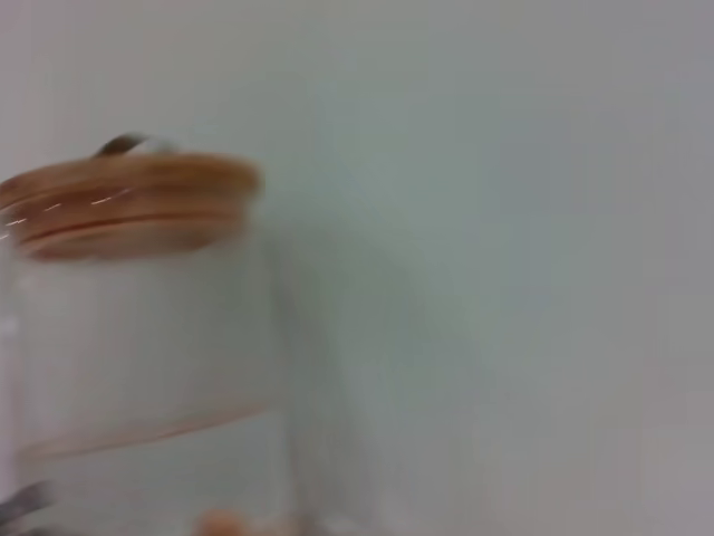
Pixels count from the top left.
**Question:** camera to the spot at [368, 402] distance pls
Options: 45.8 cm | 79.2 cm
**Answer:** 45.8 cm

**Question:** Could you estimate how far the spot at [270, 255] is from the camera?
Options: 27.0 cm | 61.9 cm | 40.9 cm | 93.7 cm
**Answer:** 40.9 cm

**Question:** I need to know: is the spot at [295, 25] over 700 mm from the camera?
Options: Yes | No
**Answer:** No

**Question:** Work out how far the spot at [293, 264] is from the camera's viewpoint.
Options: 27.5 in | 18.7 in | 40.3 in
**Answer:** 18.7 in

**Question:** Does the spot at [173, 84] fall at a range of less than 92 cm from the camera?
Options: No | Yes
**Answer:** Yes

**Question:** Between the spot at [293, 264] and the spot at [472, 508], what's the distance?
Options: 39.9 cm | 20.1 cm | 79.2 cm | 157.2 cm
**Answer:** 20.1 cm

